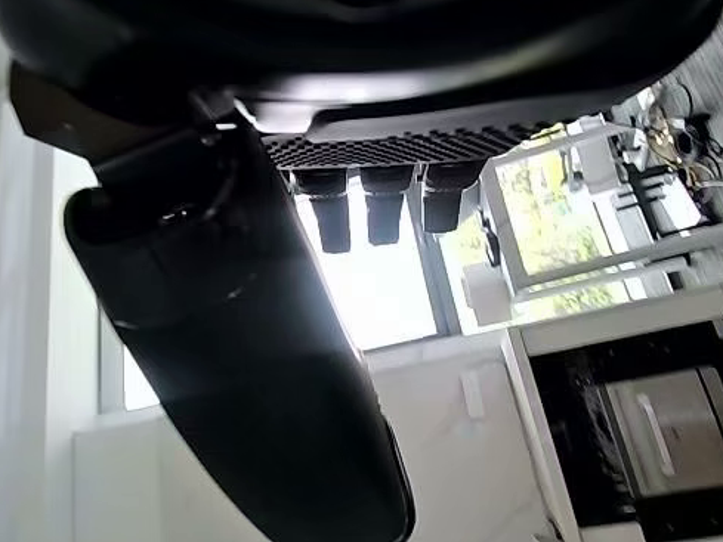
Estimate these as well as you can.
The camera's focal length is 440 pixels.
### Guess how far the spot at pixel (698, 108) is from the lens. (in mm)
1531 millimeters.

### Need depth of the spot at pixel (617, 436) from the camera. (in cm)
138.8 centimeters.

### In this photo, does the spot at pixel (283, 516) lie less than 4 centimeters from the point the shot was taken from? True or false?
False.

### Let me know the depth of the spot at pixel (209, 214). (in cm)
6.0 centimeters.

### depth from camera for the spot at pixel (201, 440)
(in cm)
7.1 centimeters.

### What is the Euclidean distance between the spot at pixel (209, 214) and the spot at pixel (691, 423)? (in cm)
140.9 centimeters.

